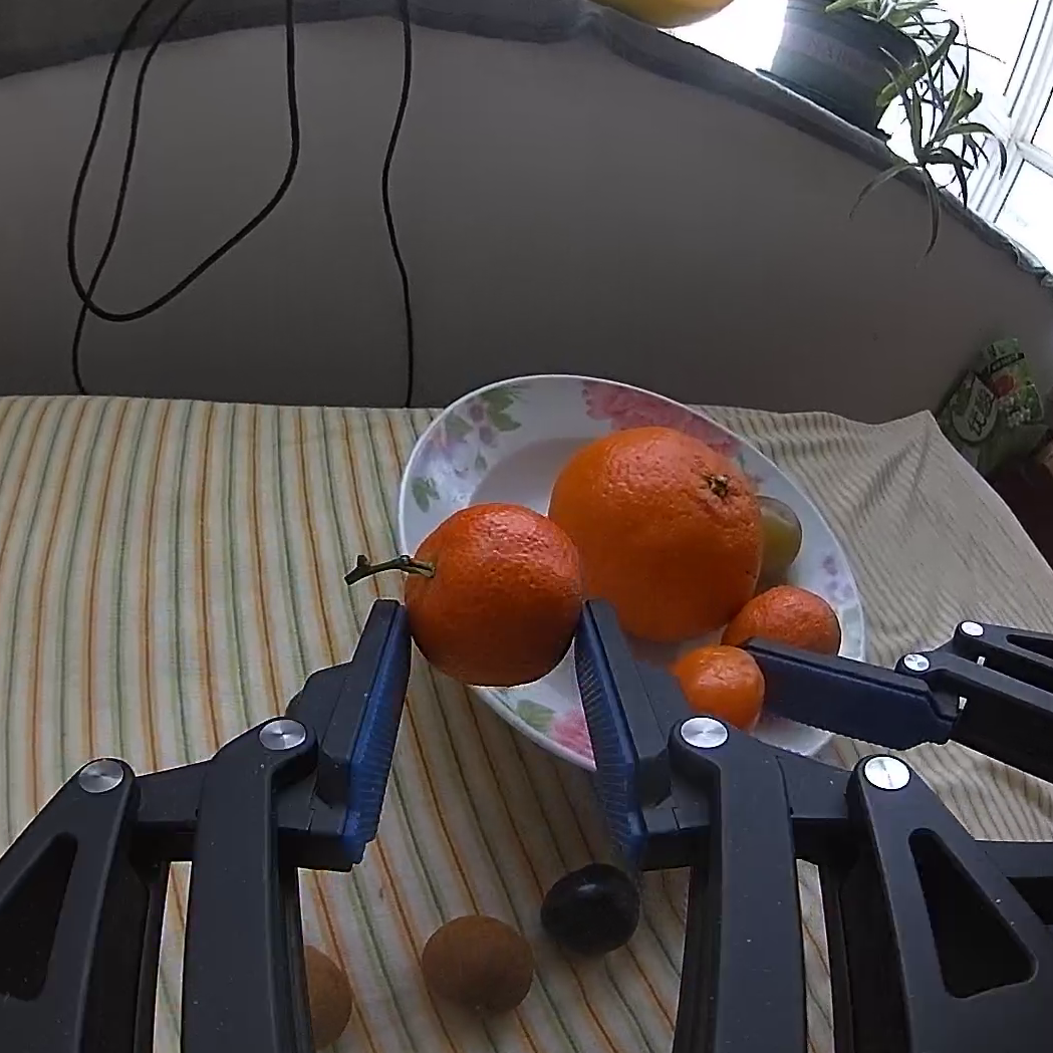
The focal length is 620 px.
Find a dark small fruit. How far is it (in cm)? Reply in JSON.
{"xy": [591, 907], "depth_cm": 12.1}
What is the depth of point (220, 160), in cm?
28.7
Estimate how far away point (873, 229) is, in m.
0.469
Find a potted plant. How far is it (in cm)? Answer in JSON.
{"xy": [858, 47], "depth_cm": 37.8}
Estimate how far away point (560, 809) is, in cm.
15.7
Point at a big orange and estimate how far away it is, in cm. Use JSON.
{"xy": [657, 513], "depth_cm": 17.4}
